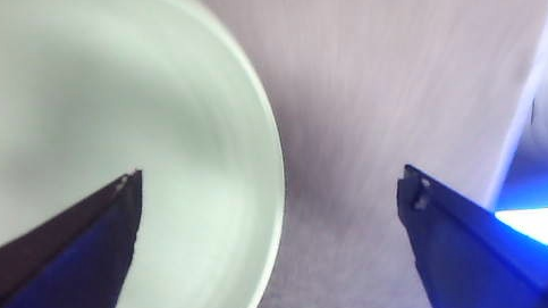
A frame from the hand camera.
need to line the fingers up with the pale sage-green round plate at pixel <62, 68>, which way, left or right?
left
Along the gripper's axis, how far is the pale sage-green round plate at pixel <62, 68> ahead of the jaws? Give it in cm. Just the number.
12.1
